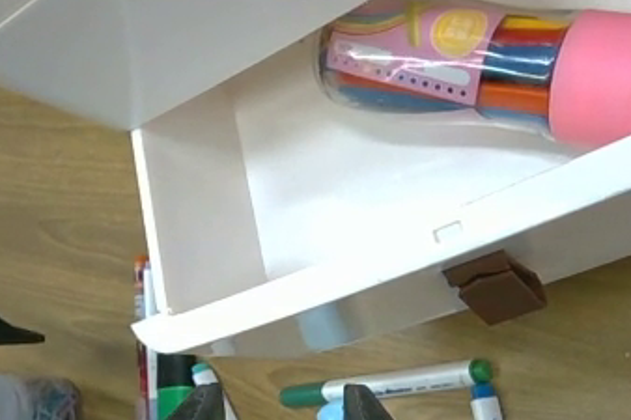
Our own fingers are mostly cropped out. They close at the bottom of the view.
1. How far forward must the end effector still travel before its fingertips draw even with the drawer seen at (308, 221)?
156 mm
